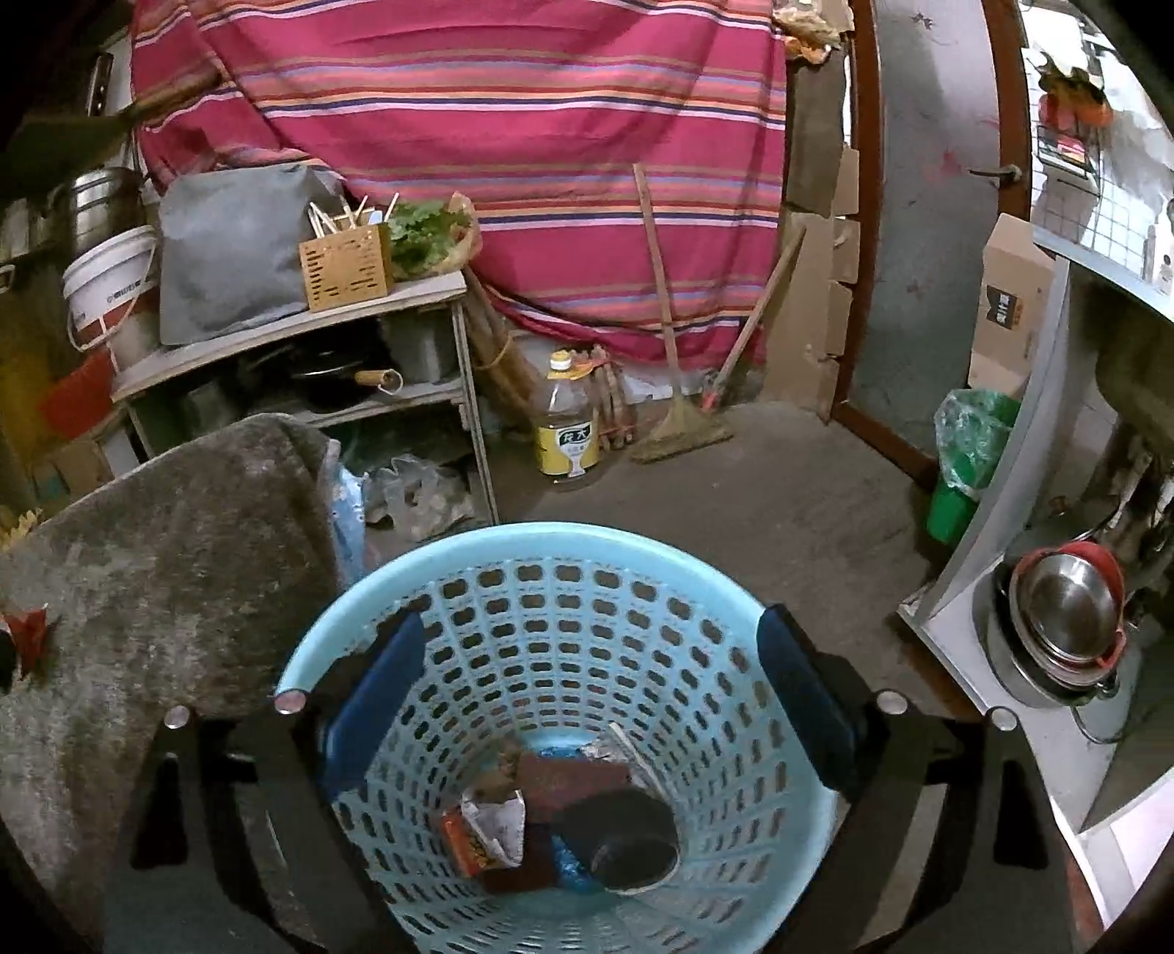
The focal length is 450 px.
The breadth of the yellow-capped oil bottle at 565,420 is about 146 millimeters.
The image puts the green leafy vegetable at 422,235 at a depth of 745 millimeters.
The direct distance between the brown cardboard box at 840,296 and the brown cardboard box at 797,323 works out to 190 millimeters.
